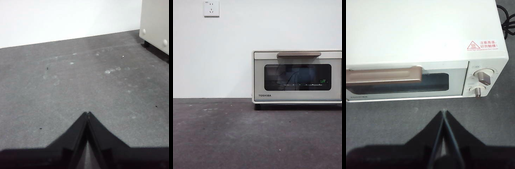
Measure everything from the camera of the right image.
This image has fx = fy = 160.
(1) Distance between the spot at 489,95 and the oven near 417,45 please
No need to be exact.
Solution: About 26 cm apart.
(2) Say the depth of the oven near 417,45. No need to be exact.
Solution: It's about 27 cm away.
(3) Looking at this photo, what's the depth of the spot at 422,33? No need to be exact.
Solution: It's roughly 28 cm from the lens.
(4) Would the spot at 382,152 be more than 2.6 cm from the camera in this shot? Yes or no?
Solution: Yes
